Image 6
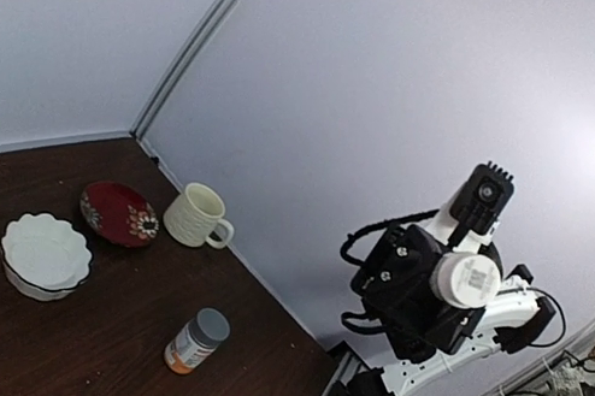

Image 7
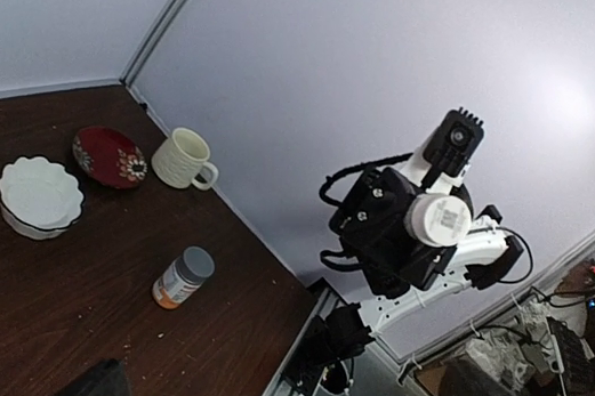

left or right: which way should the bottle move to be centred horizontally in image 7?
right
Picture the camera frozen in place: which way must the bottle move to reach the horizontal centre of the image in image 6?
right
